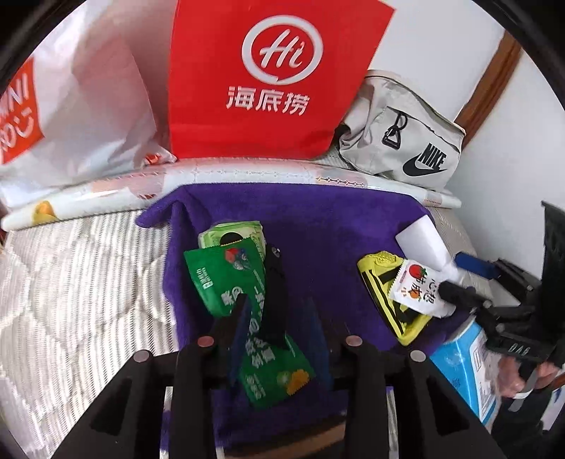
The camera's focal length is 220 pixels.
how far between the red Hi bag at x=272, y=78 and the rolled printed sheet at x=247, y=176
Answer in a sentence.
From the red Hi bag at x=272, y=78 to the rolled printed sheet at x=247, y=176 it is 11.5 centimetres.
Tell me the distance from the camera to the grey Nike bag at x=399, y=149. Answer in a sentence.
The distance between the camera and the grey Nike bag at x=399, y=149 comes out to 28.2 centimetres.
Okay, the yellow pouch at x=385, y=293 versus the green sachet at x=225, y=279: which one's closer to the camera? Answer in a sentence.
Looking at the yellow pouch at x=385, y=293 and the green sachet at x=225, y=279, what sits nearer the lens is the green sachet.
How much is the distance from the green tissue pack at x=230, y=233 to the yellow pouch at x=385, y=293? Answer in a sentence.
The actual distance between the green tissue pack at x=230, y=233 and the yellow pouch at x=385, y=293 is close to 16.0 centimetres.
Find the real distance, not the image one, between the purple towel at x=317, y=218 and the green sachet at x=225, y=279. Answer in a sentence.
The purple towel at x=317, y=218 and the green sachet at x=225, y=279 sit about 13.5 centimetres from each other.
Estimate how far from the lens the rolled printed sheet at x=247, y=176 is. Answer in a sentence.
The estimated depth of the rolled printed sheet at x=247, y=176 from the camera is 20.5 centimetres.
